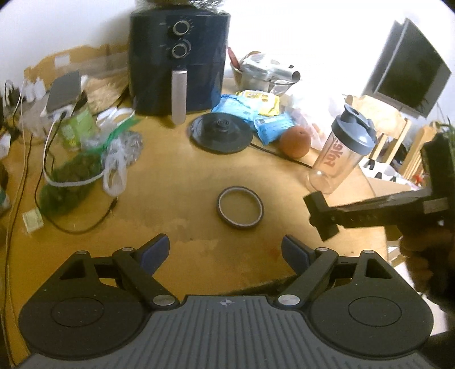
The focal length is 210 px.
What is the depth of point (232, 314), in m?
0.052
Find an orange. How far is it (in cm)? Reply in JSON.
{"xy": [294, 142], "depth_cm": 46.8}
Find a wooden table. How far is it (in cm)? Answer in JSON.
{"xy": [182, 182], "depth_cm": 41.0}
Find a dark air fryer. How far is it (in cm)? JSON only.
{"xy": [179, 65], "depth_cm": 40.9}
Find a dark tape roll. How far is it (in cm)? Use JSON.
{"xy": [241, 207], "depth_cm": 39.5}
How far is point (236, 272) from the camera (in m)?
0.320
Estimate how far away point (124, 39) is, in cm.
56.9
